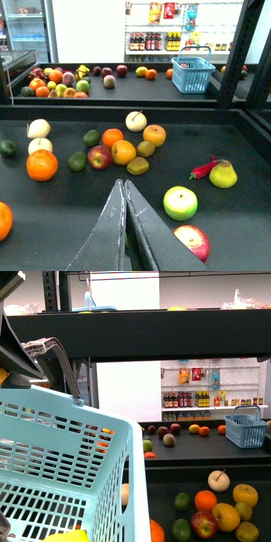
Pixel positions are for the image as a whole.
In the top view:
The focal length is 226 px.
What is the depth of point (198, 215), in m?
0.595
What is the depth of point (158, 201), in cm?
63.7
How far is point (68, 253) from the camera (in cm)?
51.2
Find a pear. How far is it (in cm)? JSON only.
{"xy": [223, 174], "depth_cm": 65.8}
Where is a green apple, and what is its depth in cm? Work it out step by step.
Position in the image: (180, 202)
Edge pixels: (170, 217), (189, 189)
Size in pixels = √((189 − 170)² + (217 − 189)²) = 34 px
Real size ≈ 8.8 cm
Distance from the camera = focal length × real size / size in pixels = 226 × 8.8 / 34 = 58.5 cm
